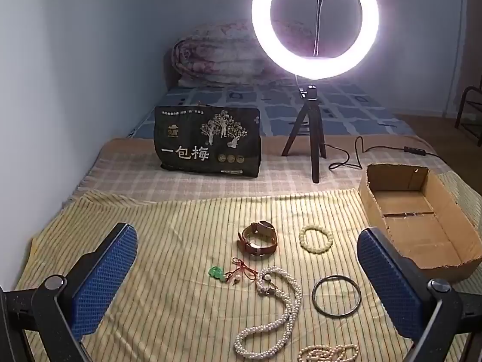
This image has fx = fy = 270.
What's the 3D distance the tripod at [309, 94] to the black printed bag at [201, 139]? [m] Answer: 0.246m
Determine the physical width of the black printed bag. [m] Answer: 0.143m
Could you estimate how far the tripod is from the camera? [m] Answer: 0.537m
